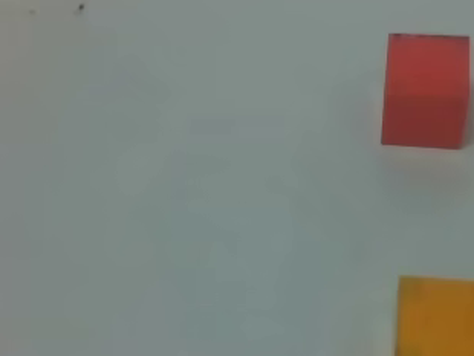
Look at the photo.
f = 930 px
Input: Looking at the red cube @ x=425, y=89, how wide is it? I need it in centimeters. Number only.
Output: 4.0
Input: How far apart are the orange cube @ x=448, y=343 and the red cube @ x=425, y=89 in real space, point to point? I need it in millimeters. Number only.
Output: 136
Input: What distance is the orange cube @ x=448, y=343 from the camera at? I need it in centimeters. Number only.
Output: 35.7
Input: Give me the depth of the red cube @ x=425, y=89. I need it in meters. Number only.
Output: 0.439
